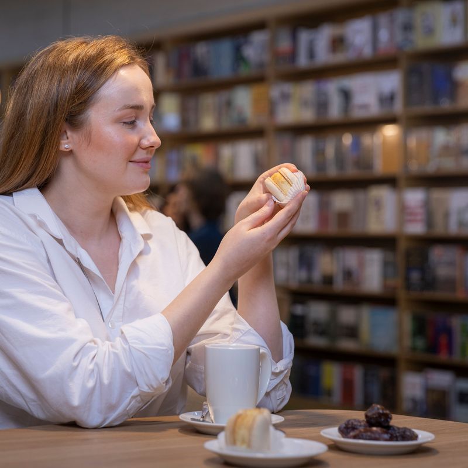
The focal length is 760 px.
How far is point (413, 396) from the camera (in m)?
4.15
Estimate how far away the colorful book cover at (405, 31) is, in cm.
419.1
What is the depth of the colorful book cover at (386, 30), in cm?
430.5
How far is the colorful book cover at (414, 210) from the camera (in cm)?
418.0
